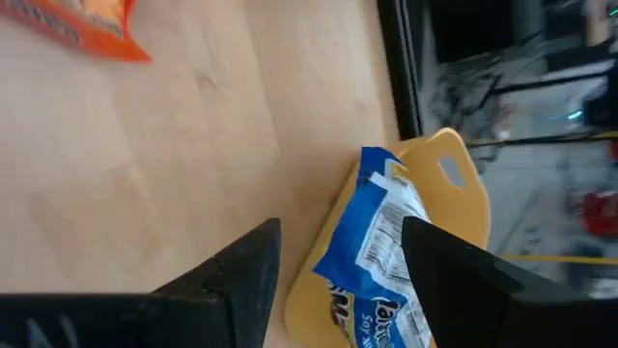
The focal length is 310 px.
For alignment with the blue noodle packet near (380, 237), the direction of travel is right.
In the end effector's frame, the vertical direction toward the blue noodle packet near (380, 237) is down.
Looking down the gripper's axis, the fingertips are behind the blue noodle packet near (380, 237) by 4.2 cm.
